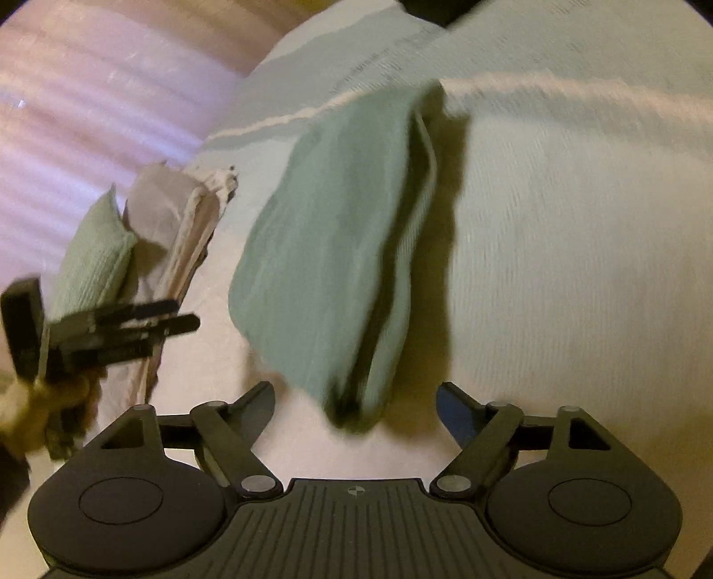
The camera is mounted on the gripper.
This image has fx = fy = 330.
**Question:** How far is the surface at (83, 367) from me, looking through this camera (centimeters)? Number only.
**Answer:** 23.2

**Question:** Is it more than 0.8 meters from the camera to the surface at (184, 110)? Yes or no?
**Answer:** yes

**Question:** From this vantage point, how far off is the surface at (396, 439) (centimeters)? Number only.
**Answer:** 24.9

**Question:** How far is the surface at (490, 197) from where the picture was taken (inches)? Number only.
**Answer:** 10.2

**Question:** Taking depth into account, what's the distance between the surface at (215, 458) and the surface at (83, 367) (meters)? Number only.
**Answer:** 0.274

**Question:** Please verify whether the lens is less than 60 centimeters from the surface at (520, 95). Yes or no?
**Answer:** yes

